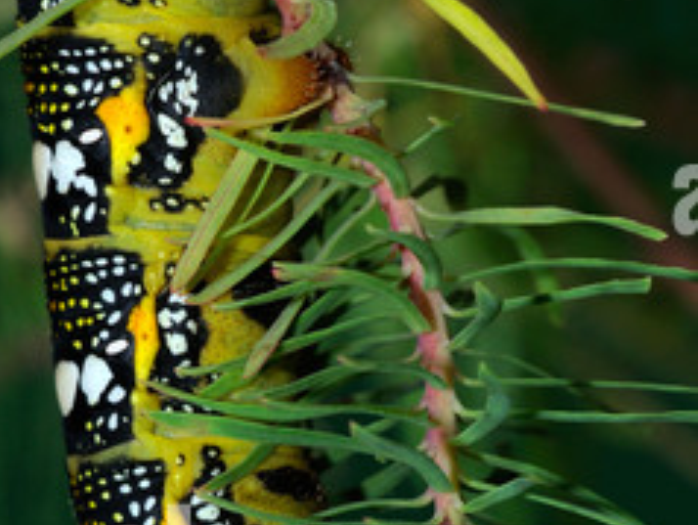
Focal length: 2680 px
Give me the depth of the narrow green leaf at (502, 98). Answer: Roughly 13.1 cm
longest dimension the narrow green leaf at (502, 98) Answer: Roughly 1.4 cm
